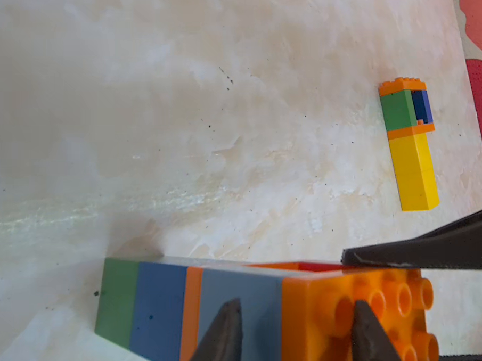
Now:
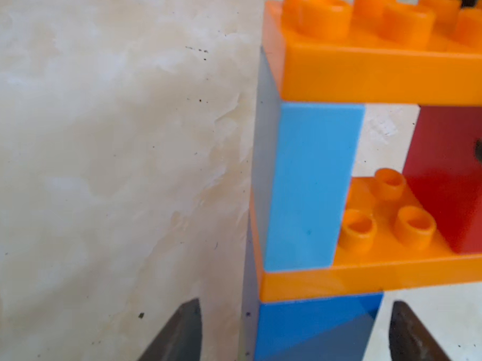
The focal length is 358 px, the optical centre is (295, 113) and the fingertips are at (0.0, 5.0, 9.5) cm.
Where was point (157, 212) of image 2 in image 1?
[139, 212]
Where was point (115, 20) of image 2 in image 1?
[178, 2]
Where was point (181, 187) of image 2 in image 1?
[165, 200]
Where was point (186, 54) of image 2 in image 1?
[216, 75]
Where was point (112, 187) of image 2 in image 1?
[113, 171]
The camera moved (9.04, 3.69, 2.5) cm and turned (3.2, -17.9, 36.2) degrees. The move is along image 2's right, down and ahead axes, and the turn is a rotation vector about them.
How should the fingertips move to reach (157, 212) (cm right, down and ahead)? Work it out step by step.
In image 1: (139, 212)
Lens distortion: small
Without the rotation = (139, 212) rotated by (-3.2, 17.9, -36.2) degrees = (340, 265)
Parallax in x = 340 - 157 = 183 px
Pixels from centre = 340 - 295 = 45 px
Depth = (focal length * move right - pixels from centre * move ahead) / parallax = (358 * 9.04 - 45 * 2.5) / 183 = (3236.32 - 112.5) / 183 = 3123.82 / 183 = 17.1 cm
Right of the camera: about -6.5 cm
Down from the camera: about 4.4 cm
From the fingertips = (right, down, depth) - fingertips = (-6.5, 4.4, 17.1) - (0.0, 5.0, 9.5) = (-6.5, -0.6, 7.6) cm
Between the fingers? no
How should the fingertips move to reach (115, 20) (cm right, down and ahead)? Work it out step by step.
In image 1: (178, 2)
Lens distortion: small
Without the rotation = (178, 2) rotated by (-3.2, 17.9, -36.2) degrees = (255, 80)
Parallax in x = 255 - 115 = 140 px
Pixels from centre = 255 - 295 = -40 px
Depth = (focal length * move right - pixels from centre * move ahead) / parallax = (358 * 9.04 - (-40) * 2.5) / 140 = (3236.32 - (-100)) / 140 = 3336.32 / 140 = 23.8 cm
Right of the camera: about -11.9 cm
Down from the camera: about -5.8 cm
From the fingertips = (right, down, depth) - fingertips = (-11.9, -5.8, 23.8) - (0.0, 5.0, 9.5) = (-11.9, -10.8, 14.3) cm
Between the fingers? no
